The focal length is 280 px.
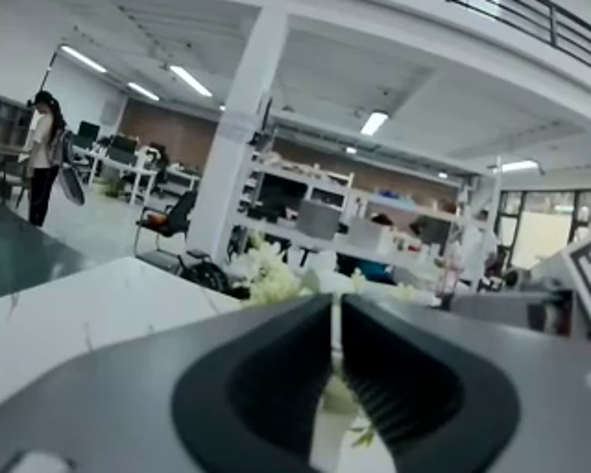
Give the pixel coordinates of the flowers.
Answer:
(279,281)

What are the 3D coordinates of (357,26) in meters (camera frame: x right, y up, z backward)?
(0.452, 1.607, -1.711)

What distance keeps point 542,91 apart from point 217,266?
122.72 inches

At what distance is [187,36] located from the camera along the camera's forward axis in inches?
122.95

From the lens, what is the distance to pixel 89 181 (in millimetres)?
5568

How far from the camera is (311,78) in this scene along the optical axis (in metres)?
3.590

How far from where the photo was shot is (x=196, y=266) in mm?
1859

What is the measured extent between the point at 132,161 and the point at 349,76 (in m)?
4.665

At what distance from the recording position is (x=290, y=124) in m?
2.320

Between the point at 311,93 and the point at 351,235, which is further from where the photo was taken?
the point at 311,93

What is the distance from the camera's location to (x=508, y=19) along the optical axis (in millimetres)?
1826

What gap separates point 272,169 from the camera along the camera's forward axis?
81.68 inches

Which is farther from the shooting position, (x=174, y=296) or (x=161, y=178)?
(x=161, y=178)

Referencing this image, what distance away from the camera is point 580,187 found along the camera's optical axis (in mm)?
3890

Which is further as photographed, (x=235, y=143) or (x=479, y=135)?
(x=479, y=135)

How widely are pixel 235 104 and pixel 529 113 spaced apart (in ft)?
12.003

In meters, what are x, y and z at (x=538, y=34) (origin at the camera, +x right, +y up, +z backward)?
(2.652, 2.072, -1.802)

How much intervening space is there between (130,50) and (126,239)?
339.8 centimetres
